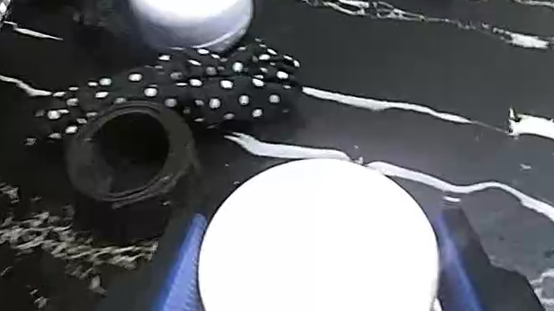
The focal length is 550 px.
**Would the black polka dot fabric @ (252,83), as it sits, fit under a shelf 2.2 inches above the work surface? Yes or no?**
Yes.

